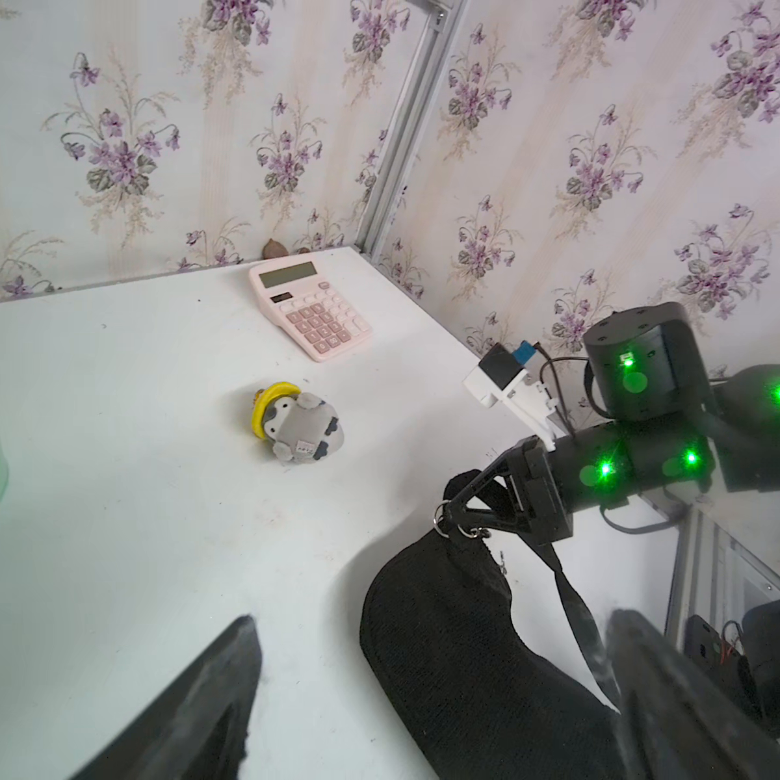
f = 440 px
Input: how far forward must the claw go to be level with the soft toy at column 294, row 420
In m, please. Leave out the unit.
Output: 0.286
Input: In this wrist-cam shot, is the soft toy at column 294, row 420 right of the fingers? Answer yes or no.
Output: no
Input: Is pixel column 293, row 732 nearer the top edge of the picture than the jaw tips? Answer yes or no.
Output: no
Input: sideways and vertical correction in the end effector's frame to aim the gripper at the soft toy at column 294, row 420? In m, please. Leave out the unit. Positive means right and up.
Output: (-0.135, -0.124)
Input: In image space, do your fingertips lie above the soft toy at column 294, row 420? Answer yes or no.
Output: no
